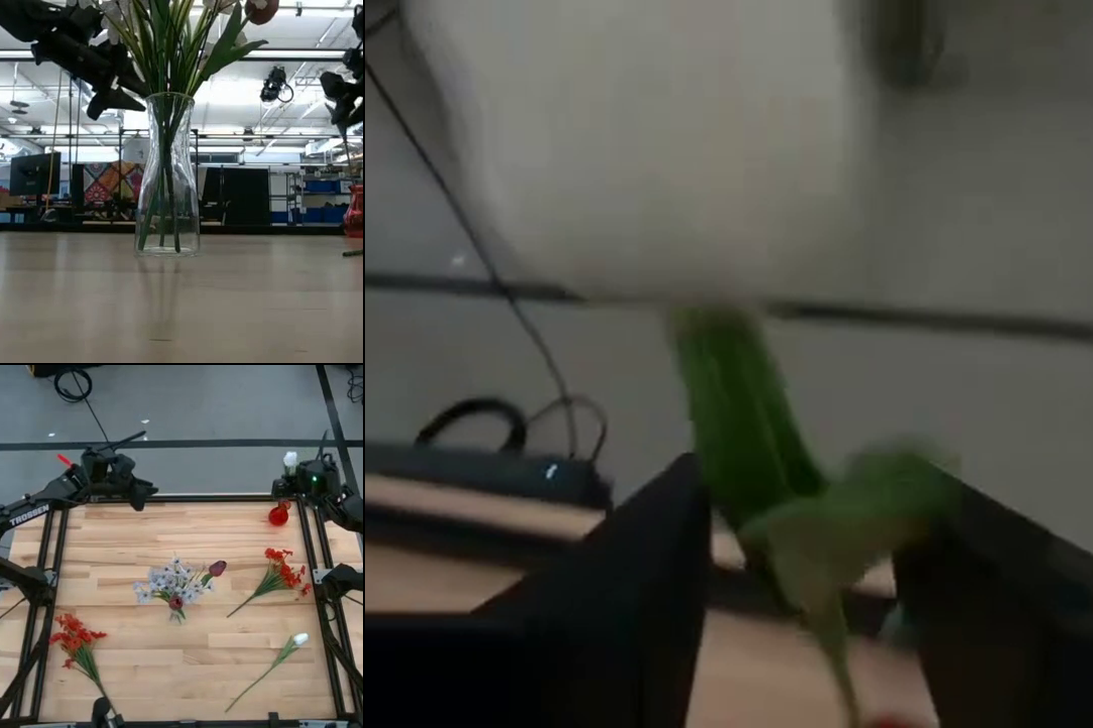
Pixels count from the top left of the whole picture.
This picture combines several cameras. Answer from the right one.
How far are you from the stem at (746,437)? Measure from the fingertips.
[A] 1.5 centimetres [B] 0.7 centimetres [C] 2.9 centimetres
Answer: [C] 2.9 centimetres
